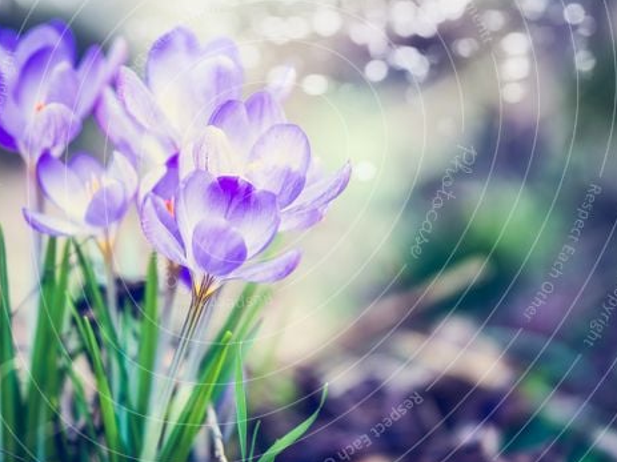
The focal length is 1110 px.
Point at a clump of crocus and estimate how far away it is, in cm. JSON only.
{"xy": [184, 216], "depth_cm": 27.9}
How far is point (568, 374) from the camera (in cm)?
30.4
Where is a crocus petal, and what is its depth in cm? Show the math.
Pixel: (280, 161)
Edges: (279, 204), (284, 123)
Size in pixels = √((284 − 279)² + (204 − 123)²) = 81 px
True size ≈ 2.1 cm
Depth = focal length × true size / size in pixels = 1110 × 2.1 / 81 = 28.8 cm
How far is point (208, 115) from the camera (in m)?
0.284
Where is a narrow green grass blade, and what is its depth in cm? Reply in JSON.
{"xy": [5, 361], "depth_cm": 29.5}
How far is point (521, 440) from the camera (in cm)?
30.5
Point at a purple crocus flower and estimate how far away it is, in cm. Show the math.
Pixel: (265, 159)
Edges: (209, 123), (332, 200)
Size in pixels = √((332 − 209)² + (200 − 123)²) = 145 px
True size ≈ 3.7 cm
Depth = focal length × true size / size in pixels = 1110 × 3.7 / 145 = 28.3 cm
